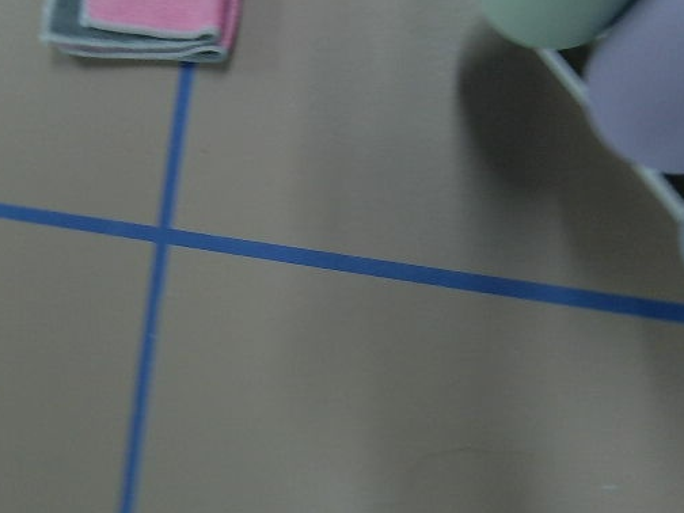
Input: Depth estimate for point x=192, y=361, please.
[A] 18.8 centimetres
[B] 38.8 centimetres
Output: [B] 38.8 centimetres
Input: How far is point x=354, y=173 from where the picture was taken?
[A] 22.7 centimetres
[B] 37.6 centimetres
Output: [B] 37.6 centimetres
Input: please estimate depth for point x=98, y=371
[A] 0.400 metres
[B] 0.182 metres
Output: [A] 0.400 metres
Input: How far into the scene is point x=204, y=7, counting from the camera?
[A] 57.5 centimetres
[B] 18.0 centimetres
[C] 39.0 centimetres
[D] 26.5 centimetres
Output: [C] 39.0 centimetres
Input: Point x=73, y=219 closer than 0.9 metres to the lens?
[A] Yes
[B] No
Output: [A] Yes
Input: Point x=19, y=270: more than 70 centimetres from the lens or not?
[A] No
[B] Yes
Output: [A] No
